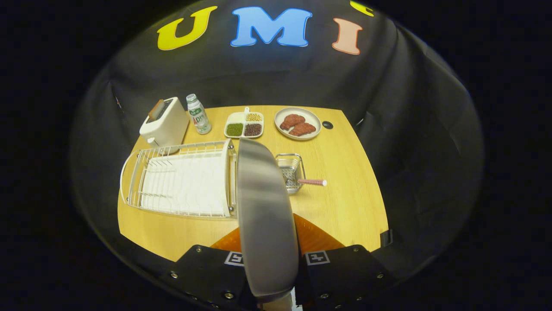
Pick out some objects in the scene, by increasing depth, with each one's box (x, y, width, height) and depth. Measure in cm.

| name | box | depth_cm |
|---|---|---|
| white toaster | [139, 97, 50, 57] | 37.4 |
| white dish rack | [120, 139, 117, 79] | 40.4 |
| plastic bottle | [186, 94, 26, 40] | 40.4 |
| metal wire basket | [275, 153, 31, 41] | 45.2 |
| brown meat piece | [289, 122, 27, 14] | 55.2 |
| white divided dish | [224, 107, 40, 31] | 56.3 |
| brown meat piece | [280, 114, 25, 16] | 57.2 |
| white round plate | [274, 107, 48, 33] | 60.5 |

